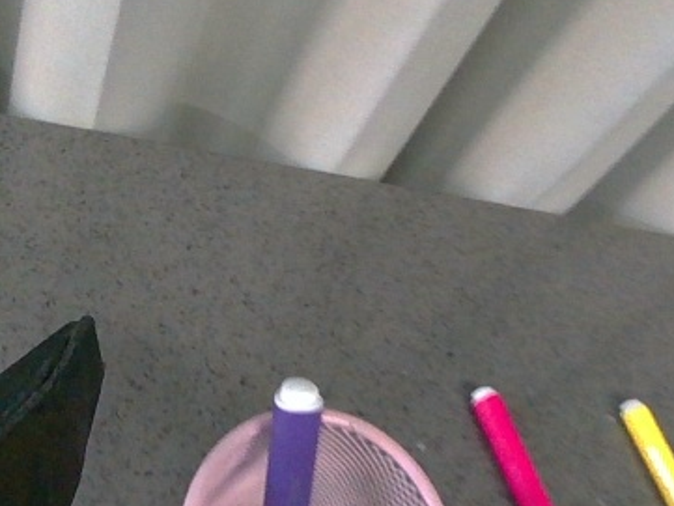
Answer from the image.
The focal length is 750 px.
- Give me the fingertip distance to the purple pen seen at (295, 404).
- 12.8 centimetres.
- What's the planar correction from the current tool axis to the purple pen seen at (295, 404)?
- 1.8 centimetres to the left, 9.6 centimetres down.
